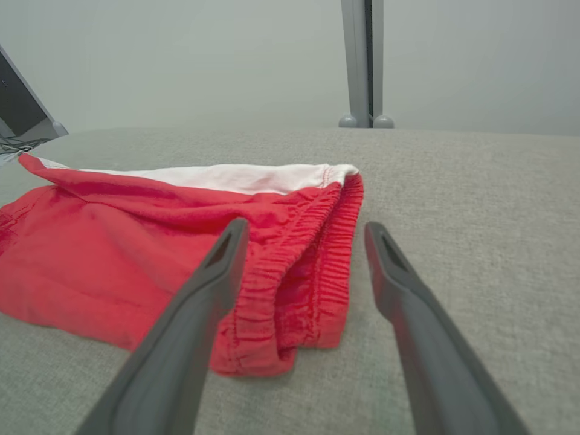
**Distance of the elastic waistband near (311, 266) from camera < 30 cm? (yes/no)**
Yes.

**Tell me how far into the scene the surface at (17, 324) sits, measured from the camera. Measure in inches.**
8 in.

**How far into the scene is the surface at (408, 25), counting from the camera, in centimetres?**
44 cm.

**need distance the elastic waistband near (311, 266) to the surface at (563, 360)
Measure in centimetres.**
12 cm.

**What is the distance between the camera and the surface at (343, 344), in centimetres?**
14 cm.

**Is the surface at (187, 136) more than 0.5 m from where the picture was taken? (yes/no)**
No.

